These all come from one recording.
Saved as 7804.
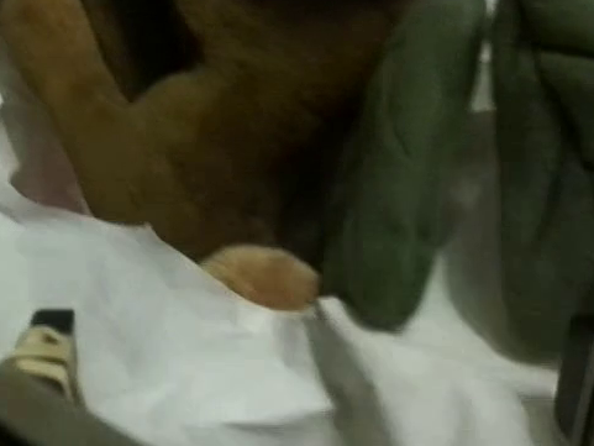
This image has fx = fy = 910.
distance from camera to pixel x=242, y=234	26.8 cm
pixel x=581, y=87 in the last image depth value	18.4 cm
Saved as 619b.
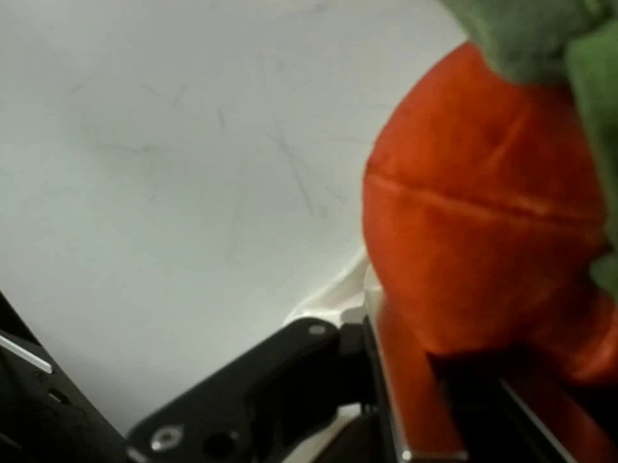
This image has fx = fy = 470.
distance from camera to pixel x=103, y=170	20.5 cm
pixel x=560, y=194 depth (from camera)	8.0 cm
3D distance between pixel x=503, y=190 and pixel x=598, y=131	1.7 cm
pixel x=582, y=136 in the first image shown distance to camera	18.7 cm
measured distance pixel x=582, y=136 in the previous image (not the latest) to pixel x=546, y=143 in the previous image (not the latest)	0.7 cm
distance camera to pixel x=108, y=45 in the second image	17.0 cm
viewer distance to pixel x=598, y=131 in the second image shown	7.5 cm
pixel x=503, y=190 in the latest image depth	8.2 cm
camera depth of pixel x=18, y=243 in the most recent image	26.0 cm
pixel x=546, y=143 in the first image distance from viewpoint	19.2 cm
